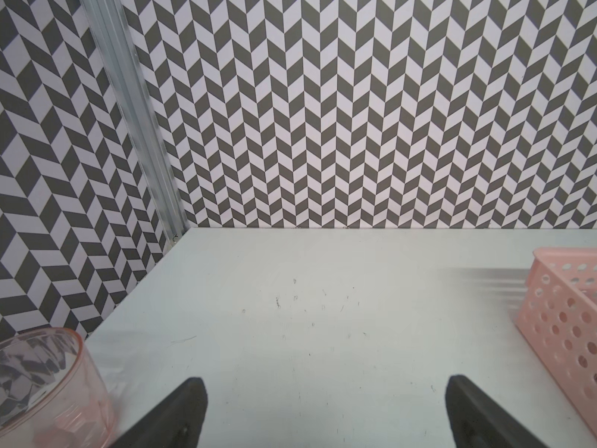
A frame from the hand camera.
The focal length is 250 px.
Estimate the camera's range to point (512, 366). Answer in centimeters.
The camera is 21.6 centimeters from point (512, 366).
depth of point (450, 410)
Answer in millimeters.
76 millimeters, roughly.
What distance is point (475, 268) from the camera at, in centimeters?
34.2 centimeters from the camera.
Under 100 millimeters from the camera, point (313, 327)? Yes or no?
no
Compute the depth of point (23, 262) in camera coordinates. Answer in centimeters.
Point (23, 262) sits about 28.1 centimeters away.
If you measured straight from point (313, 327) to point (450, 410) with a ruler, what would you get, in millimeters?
About 202 millimeters.
